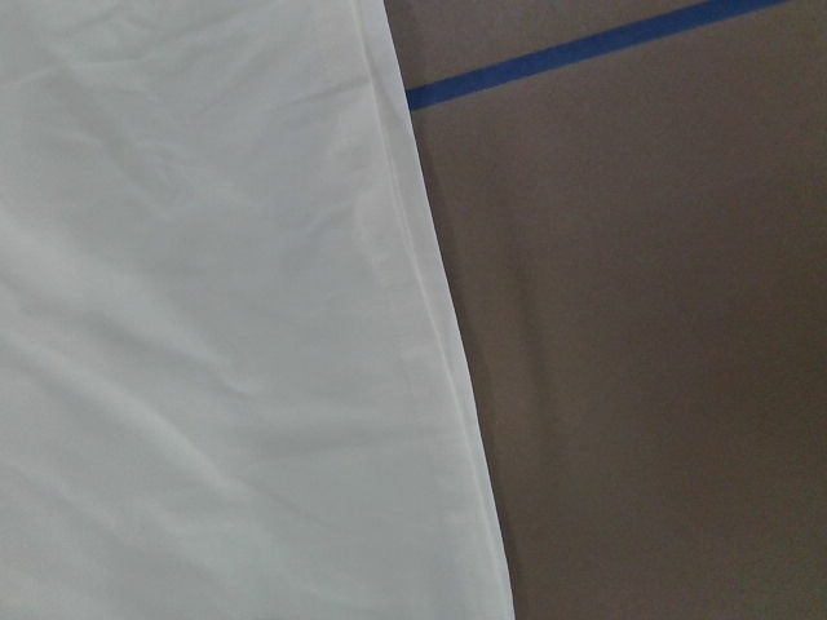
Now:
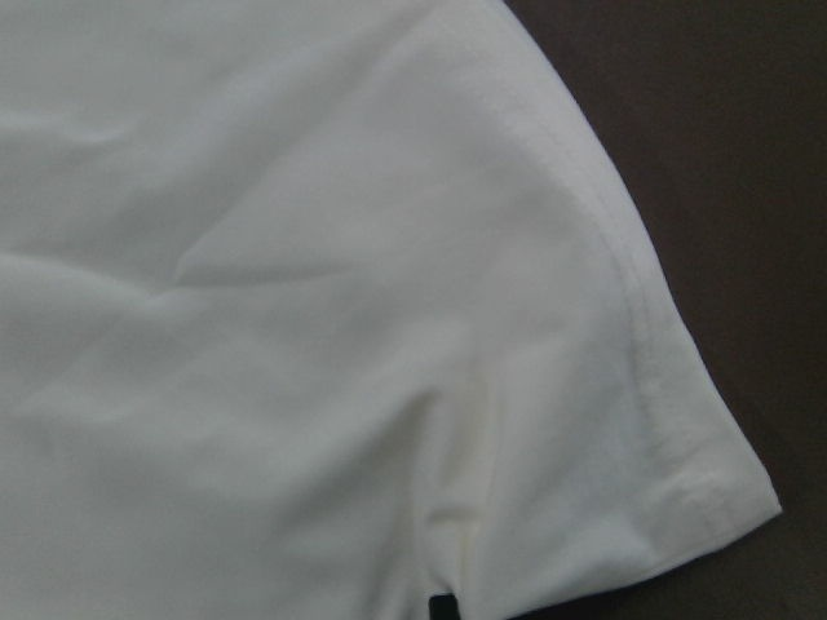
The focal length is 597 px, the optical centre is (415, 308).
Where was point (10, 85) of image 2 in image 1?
[228, 368]
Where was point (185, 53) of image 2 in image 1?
[330, 392]
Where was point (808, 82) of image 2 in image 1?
[657, 554]
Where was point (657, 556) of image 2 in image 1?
out of view
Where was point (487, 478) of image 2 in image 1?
out of view
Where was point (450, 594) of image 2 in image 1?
out of view
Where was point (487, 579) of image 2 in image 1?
out of view
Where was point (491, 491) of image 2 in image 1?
out of view
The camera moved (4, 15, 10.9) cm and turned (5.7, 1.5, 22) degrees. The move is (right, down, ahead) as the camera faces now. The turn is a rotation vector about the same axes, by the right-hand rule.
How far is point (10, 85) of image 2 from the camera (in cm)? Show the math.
In image 1: (228, 368)
Lens distortion: small
Without the rotation = (228, 368) rotated by (-5.7, -1.5, -22) degrees = (256, 499)
Shift in y = 499 - 85 = 414 px
Pixels from centre = 499 - 308 = 191 px
Depth = (focal length × move down - pixels from centre × move ahead) / shift = (597 × 15 - 191 × 10.9) / 414 = (8955 - 2081.9) / 414 = 6873.1 / 414 = 16.6 cm
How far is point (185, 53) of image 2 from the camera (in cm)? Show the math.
In image 1: (330, 392)
Lens distortion: small
Without the rotation = (330, 392) rotated by (-5.7, -1.5, -22) degrees = (362, 482)
Shift in y = 482 - 53 = 429 px
Pixels from centre = 482 - 308 = 174 px
Depth = (focal length × move down - pixels from centre × move ahead) / shift = (597 × 15 - 174 × 10.9) / 429 = (8955 - 1896.6) / 429 = 7058.4 / 429 = 16.5 cm
